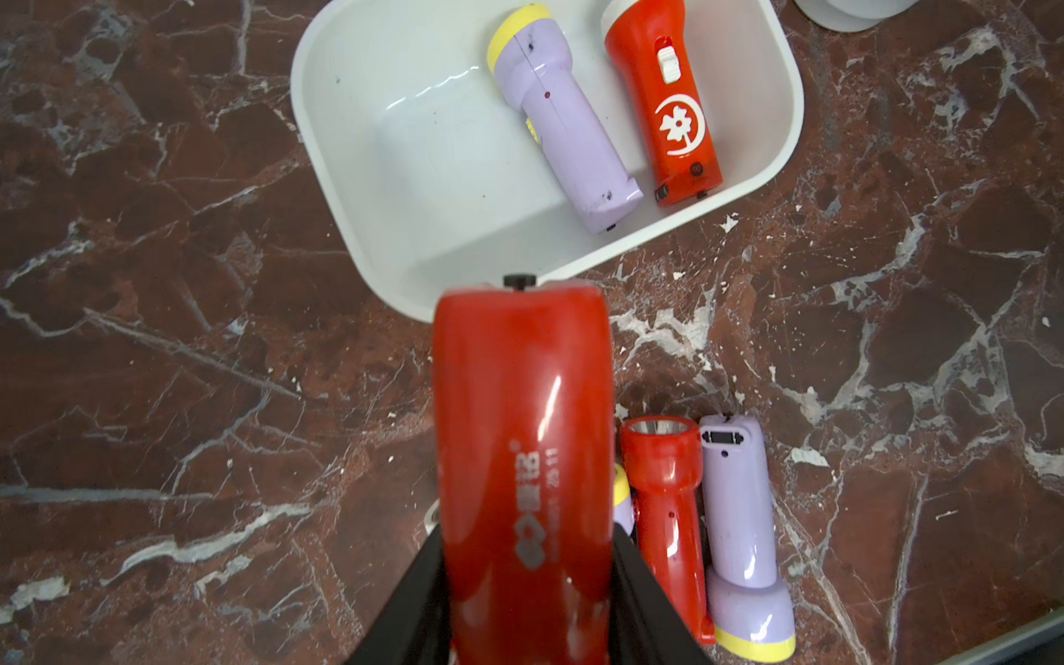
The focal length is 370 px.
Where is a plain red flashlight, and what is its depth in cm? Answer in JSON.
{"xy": [518, 449], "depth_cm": 6.7}
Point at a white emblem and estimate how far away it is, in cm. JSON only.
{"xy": [673, 103], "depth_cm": 22.0}
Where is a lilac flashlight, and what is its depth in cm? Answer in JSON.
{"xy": [567, 132], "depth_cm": 21.7}
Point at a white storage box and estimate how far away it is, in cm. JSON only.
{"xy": [323, 143], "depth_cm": 18.6}
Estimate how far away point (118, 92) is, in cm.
23.7
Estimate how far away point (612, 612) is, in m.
0.078
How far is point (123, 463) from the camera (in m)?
0.227
